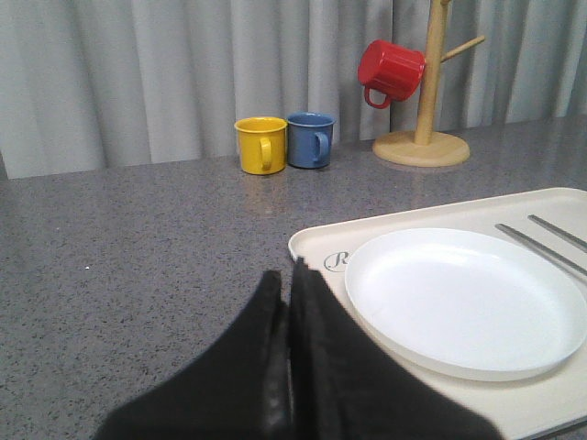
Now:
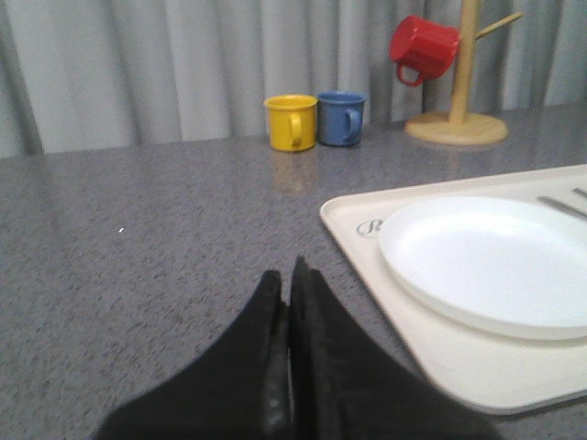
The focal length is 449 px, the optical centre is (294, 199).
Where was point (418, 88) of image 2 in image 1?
[386, 109]
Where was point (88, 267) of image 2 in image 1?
[53, 311]
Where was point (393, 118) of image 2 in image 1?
[362, 137]
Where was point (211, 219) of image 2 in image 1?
[179, 254]
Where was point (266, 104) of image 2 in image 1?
[236, 127]
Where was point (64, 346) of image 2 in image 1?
[29, 404]
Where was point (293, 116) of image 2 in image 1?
[263, 140]
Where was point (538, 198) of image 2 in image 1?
[496, 226]
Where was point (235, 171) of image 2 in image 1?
[204, 198]
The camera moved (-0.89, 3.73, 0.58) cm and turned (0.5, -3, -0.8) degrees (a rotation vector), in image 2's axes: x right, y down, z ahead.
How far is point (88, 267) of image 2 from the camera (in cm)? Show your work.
In image 1: (53, 311)
Lens distortion: small
Corrected for the turn = (53, 311) rotated by (-0.5, 3, 0.8) degrees = (80, 309)
Parallax in y = 309 - 267 = 42 px
Pixels from centre = 309 - 199 = 110 px
Depth = (focal length * move down - pixels from centre * move ahead) / parallax = (449 * 3.73 - 110 * 0.58) / 42 = (1674.77 - 63.8) / 42 = 1610.97 / 42 = 38.4 cm
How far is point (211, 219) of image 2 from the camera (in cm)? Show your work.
In image 1: (179, 254)
Lens distortion: small
Corrected for the turn = (179, 254) rotated by (-0.5, 3, 0.8) degrees = (203, 256)
Parallax in y = 256 - 219 = 37 px
Pixels from centre = 256 - 199 = 57 px
Depth = (focal length * move down - pixels from centre * move ahead) / parallax = (449 * 3.73 - 57 * 0.58) / 37 = (1674.77 - 33.06) / 37 = 1641.71 / 37 = 44.4 cm
